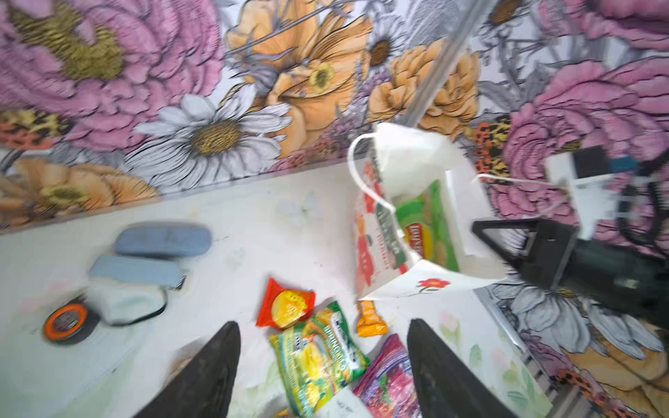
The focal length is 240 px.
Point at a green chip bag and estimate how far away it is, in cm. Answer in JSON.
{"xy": [321, 359], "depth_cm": 41.2}
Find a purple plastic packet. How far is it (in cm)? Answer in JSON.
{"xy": [386, 391], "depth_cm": 41.4}
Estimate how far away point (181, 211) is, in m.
0.53
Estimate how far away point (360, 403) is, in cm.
42.0
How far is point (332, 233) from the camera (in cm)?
59.1
